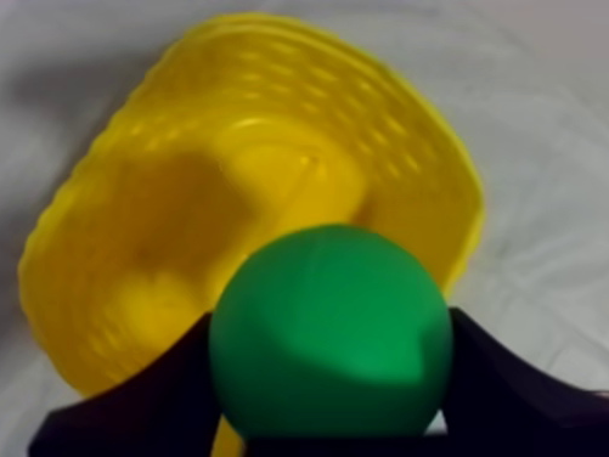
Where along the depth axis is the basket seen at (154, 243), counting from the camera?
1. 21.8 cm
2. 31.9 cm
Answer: 2. 31.9 cm
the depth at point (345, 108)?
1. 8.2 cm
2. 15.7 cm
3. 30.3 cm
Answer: 3. 30.3 cm
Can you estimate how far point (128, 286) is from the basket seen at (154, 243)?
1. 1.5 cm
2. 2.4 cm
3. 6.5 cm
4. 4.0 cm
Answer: 4. 4.0 cm
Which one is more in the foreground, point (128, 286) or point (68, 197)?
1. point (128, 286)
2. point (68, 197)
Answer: 2. point (68, 197)
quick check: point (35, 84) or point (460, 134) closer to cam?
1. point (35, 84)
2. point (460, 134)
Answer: 1. point (35, 84)
